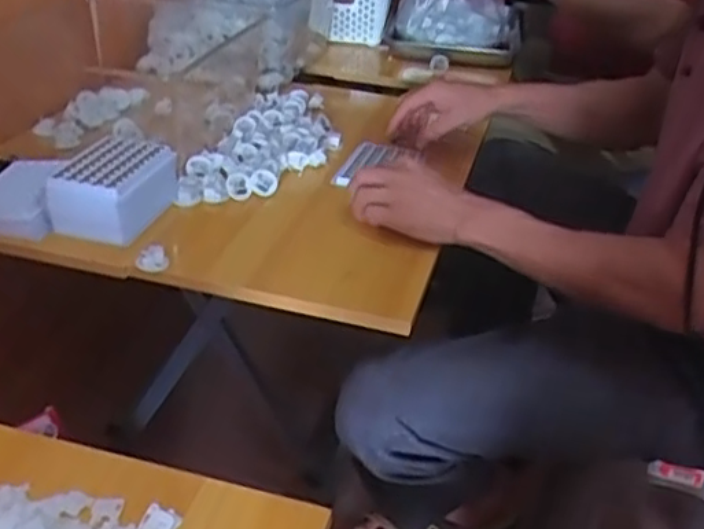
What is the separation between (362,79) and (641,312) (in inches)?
33.21

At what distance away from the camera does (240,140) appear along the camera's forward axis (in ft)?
3.360

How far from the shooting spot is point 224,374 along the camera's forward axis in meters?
1.112

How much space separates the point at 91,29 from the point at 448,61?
1.975 ft

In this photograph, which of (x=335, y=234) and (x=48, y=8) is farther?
(x=48, y=8)

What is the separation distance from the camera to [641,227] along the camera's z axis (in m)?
0.993

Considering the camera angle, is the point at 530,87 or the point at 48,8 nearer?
the point at 530,87

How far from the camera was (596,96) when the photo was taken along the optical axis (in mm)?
1000

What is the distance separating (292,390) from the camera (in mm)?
1094

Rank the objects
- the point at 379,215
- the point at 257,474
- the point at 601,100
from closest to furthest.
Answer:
the point at 379,215 < the point at 601,100 < the point at 257,474

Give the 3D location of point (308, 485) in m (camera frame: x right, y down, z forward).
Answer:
(-0.064, 0.323, 1.134)

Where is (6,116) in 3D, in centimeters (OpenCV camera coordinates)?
(-48.1, -20.6, 108.9)

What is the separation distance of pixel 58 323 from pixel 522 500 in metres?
0.703

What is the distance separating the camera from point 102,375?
1135 millimetres

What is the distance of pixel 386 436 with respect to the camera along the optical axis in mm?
753

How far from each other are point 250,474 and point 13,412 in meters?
0.366

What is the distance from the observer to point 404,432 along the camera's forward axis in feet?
2.438

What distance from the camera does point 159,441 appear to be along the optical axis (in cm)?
120.2

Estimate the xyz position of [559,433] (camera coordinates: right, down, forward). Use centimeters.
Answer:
(21.5, 17.5, 80.2)

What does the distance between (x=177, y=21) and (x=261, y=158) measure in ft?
1.286

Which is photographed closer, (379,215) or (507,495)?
(379,215)

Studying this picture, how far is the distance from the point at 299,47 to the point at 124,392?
2.108ft

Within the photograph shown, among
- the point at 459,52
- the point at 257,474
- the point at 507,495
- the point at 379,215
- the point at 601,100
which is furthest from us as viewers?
the point at 459,52
